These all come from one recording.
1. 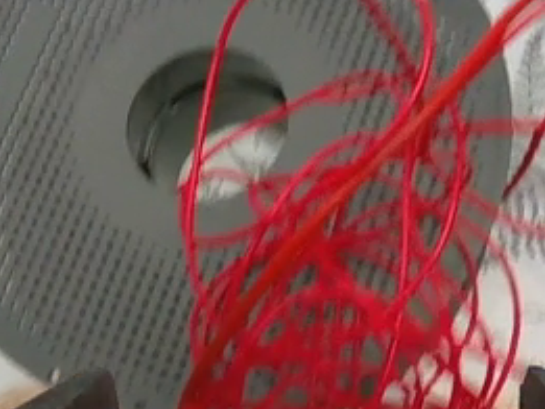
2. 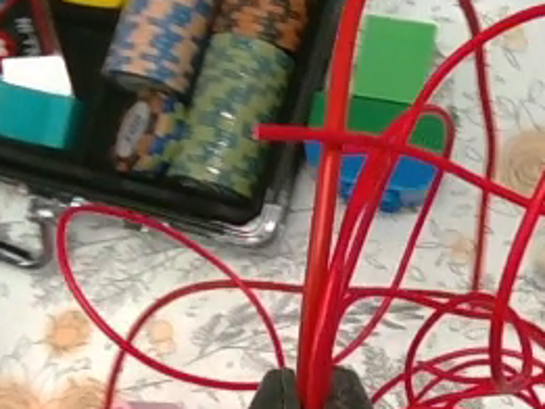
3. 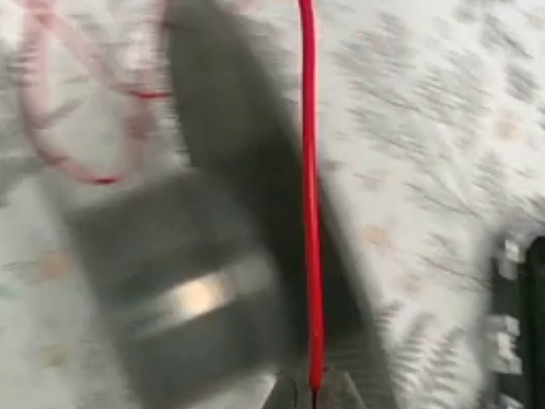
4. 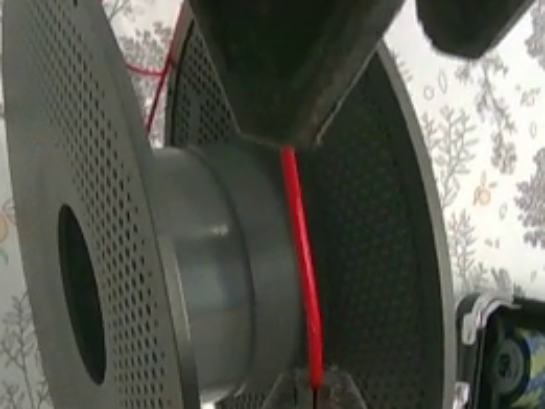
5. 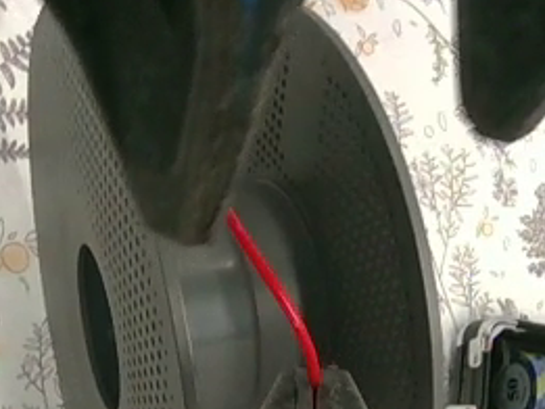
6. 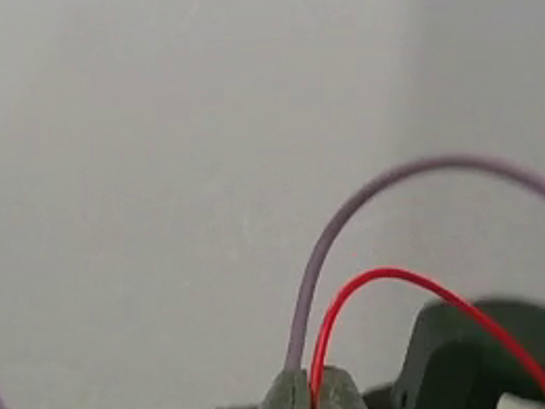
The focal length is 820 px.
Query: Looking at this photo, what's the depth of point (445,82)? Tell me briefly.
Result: The camera sees point (445,82) at a depth of 29 in.
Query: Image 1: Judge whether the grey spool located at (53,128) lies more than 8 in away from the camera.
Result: yep
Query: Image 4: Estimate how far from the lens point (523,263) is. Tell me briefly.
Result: The z-distance from the camera to point (523,263) is 17 in.
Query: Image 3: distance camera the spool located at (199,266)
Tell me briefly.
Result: Seen from the camera, the spool located at (199,266) lies at a depth of 13 in.
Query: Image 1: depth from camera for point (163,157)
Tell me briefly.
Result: The depth of point (163,157) is 13 in.
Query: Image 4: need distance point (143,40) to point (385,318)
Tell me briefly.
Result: Measured in 3D, the distance from point (143,40) to point (385,318) is 8 in.
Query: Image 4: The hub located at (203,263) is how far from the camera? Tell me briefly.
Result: The camera is separated from the hub located at (203,263) by 9 in.
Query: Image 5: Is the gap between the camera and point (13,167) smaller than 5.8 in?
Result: nope
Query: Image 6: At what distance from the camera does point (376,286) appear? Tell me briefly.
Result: The range from the camera to point (376,286) is 30 in.
